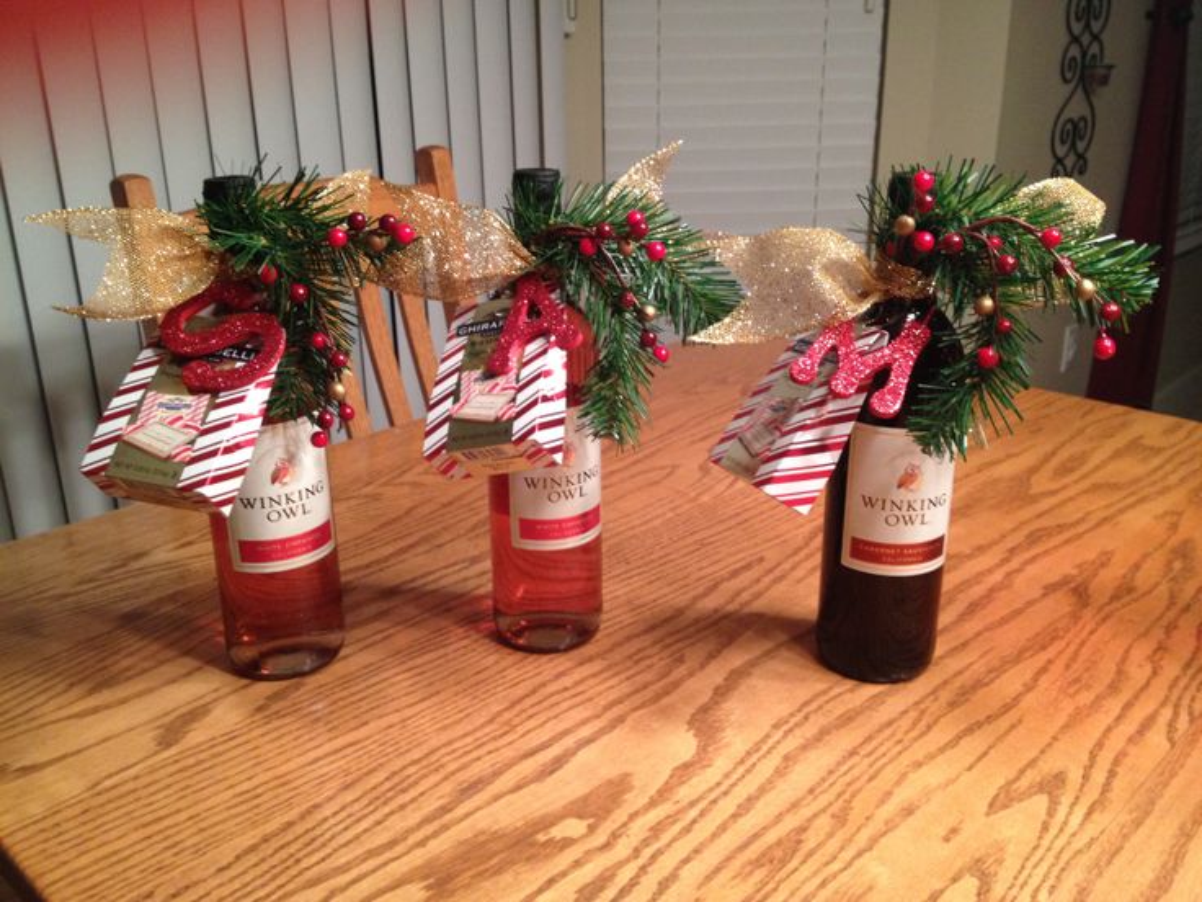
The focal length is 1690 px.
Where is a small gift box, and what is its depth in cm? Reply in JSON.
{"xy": [177, 435], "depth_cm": 94.9}
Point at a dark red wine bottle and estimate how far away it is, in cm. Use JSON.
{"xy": [885, 531], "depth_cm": 99.6}
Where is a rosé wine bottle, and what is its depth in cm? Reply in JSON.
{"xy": [551, 515], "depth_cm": 104.3}
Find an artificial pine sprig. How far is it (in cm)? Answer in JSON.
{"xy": [997, 283], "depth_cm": 94.6}
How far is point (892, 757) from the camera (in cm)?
98.3
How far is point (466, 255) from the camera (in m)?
1.01
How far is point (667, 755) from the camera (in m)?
0.99
